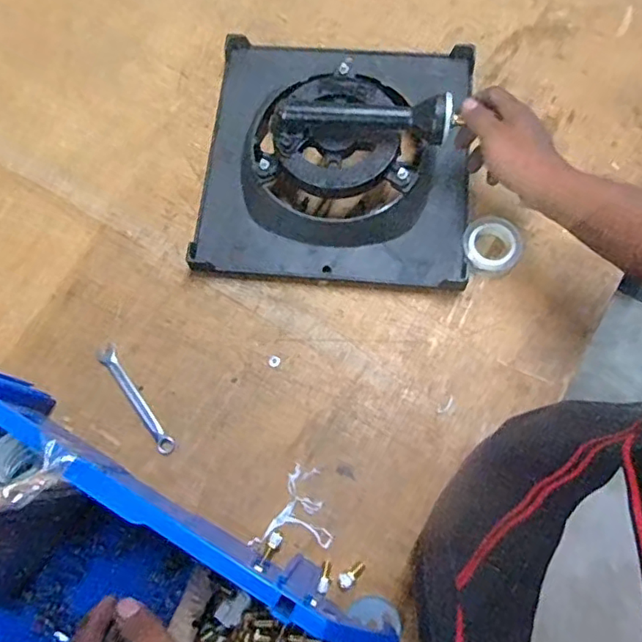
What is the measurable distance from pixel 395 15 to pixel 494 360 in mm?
459

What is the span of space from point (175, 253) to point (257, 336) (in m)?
0.136

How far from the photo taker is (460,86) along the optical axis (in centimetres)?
65.4

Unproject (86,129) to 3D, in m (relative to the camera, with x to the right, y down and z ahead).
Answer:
(-0.286, -0.234, 0.688)

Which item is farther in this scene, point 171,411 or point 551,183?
point 171,411

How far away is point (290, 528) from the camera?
545 millimetres

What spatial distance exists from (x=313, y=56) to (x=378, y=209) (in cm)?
22.5

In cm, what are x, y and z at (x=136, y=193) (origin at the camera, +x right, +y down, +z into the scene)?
(-21.6, -15.0, 66.0)

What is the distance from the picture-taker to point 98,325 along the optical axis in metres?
0.617

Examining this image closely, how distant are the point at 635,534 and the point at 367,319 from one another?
38.4 cm

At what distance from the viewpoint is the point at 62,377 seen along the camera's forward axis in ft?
1.959

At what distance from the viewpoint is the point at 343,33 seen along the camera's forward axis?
2.361 feet

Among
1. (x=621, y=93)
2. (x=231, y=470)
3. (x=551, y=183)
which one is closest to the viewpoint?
(x=551, y=183)

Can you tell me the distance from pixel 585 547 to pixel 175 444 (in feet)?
1.359

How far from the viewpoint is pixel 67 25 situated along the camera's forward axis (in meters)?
0.731

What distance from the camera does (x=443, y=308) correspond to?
60.6 centimetres

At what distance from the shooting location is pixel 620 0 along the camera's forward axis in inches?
27.67

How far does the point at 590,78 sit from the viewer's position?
2.219 feet

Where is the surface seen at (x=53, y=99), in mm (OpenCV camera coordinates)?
(-333, -276, 702)

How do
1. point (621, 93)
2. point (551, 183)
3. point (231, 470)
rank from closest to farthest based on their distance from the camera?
1. point (551, 183)
2. point (231, 470)
3. point (621, 93)

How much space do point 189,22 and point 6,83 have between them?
243mm

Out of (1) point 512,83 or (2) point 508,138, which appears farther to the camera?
(1) point 512,83

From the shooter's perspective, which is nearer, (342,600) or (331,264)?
(342,600)
